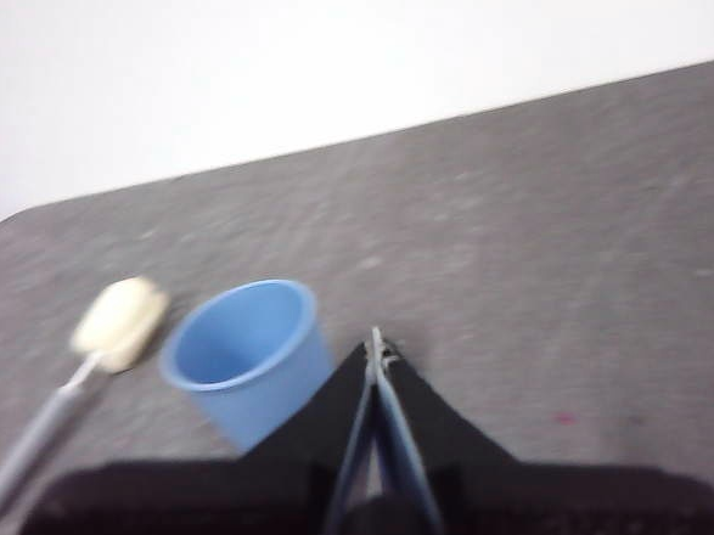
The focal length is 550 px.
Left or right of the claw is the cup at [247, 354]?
left
